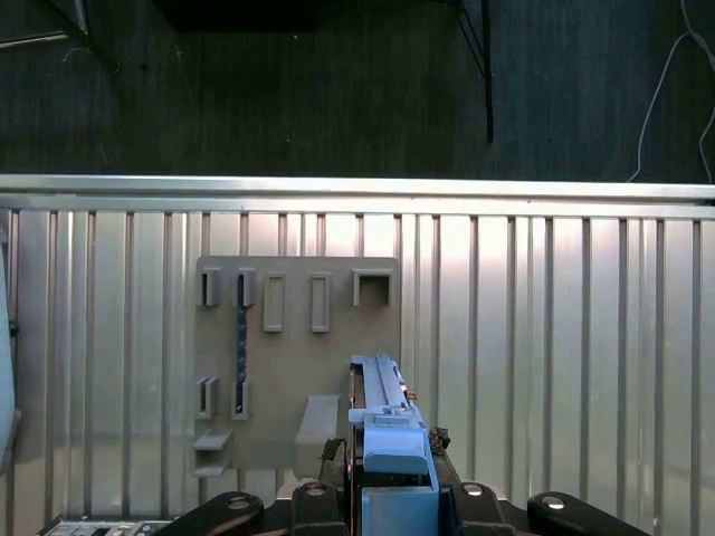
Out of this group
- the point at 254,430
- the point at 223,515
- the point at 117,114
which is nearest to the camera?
the point at 223,515

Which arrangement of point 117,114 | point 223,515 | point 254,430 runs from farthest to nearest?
point 117,114 → point 254,430 → point 223,515

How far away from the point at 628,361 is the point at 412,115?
99.8 cm

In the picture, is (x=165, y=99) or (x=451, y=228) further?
(x=165, y=99)

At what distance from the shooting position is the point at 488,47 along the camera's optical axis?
1.124m

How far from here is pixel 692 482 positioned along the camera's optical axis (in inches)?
18.03

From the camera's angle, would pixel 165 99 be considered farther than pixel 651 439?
Yes

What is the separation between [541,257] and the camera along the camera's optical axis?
1.511 feet

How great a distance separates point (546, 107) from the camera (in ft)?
4.251

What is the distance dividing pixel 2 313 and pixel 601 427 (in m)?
0.605

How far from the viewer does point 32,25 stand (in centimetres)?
127.7

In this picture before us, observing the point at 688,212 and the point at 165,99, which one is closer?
the point at 688,212

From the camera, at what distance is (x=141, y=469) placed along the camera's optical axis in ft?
1.481

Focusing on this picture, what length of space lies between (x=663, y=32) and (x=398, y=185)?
1374mm

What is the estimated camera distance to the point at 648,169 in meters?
1.298

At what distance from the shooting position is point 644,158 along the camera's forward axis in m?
1.299

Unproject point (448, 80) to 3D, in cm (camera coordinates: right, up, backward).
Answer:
(26.6, 56.3, -128.7)

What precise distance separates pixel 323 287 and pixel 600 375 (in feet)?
0.996

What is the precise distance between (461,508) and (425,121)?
1293mm

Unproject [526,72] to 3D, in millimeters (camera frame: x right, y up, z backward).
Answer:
(500, 595, -1297)

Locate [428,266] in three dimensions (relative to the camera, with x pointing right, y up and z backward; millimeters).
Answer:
(73, 7, -458)

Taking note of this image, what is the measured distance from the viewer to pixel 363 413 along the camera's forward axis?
0.151 metres

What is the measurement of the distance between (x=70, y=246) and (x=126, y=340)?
11.3cm
